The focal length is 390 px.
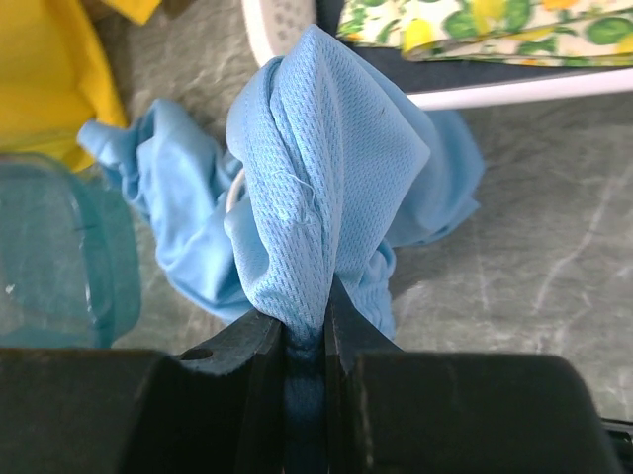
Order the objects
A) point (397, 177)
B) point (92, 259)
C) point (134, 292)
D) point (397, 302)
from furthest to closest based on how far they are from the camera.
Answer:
point (134, 292), point (92, 259), point (397, 302), point (397, 177)

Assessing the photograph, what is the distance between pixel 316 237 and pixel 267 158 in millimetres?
27

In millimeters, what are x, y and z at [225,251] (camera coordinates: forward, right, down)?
(323, -82, 14)

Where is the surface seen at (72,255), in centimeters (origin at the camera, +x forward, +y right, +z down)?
(40.6, -26.5, 2.2)

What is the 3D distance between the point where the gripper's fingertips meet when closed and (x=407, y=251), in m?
0.190

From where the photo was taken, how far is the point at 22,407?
0.102ft

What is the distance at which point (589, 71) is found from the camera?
0.237m

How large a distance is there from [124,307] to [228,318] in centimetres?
13.3

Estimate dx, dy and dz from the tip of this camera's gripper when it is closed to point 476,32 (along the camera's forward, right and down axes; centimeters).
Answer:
(9.2, 10.1, -14.5)

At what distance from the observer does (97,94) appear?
40.8cm

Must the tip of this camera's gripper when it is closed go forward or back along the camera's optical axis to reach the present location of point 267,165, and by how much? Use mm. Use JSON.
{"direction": "back", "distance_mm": 37}

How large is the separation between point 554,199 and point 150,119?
0.363 meters

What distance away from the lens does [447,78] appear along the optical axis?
273 mm

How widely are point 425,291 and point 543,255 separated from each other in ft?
0.302

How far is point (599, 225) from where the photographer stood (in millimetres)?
264

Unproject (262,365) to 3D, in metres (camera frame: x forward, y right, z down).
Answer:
(0.065, -0.010, 0.022)

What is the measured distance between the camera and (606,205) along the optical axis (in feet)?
0.856

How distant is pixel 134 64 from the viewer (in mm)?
417

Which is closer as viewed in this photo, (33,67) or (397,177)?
(397,177)

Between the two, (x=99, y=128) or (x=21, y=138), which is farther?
(x=21, y=138)

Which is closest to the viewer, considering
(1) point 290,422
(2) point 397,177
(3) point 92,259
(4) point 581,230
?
(1) point 290,422

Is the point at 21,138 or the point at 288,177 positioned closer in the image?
the point at 288,177

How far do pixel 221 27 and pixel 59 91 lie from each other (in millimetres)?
190

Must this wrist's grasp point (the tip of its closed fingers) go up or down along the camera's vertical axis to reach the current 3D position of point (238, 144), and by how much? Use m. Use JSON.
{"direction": "up", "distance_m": 0.047}

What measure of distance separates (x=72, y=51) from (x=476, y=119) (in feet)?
1.281

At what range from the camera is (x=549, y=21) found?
233 mm

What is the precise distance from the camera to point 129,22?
0.411 meters
